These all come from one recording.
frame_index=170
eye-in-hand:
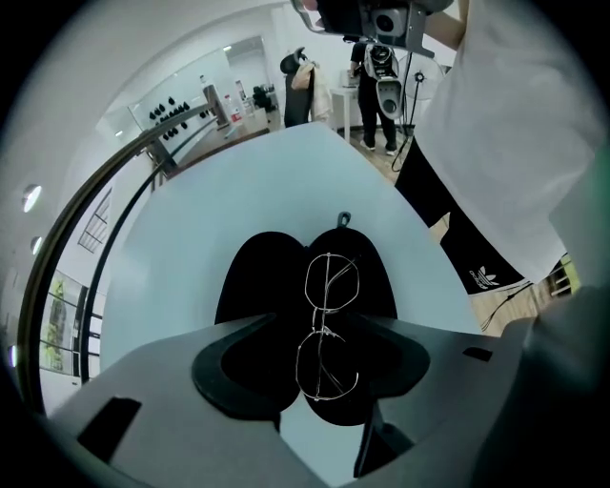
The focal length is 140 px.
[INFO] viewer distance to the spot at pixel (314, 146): 0.295 m
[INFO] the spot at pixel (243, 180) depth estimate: 0.277 m
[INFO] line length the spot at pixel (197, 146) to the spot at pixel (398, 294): 1.145 m
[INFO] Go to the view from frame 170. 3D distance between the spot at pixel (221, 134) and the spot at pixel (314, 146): 0.712 m
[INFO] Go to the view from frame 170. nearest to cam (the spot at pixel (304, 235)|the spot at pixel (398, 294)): the spot at pixel (398, 294)
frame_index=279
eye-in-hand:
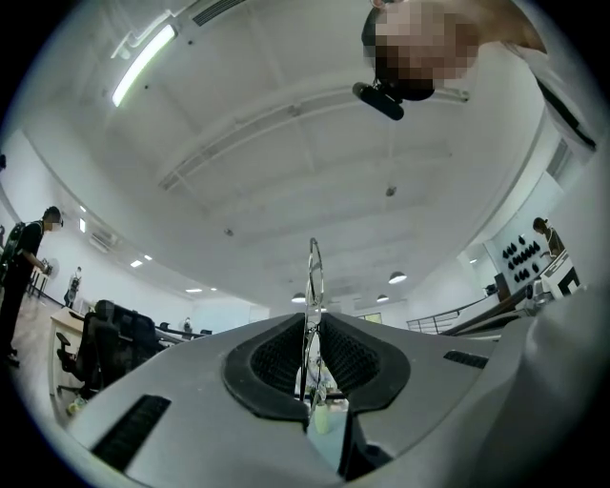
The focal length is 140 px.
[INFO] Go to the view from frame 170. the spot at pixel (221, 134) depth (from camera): 0.622 m
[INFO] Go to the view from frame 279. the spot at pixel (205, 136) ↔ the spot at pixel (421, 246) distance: 5.636 m
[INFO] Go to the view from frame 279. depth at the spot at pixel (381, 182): 2.445 m
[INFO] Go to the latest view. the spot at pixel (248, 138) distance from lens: 1.684 m
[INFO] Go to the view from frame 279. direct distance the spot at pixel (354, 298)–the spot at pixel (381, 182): 5.034 m
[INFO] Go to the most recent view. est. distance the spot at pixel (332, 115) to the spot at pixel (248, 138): 1.204 m
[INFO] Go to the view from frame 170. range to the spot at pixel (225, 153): 0.382 m
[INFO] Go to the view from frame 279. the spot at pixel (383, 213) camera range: 3.065 m
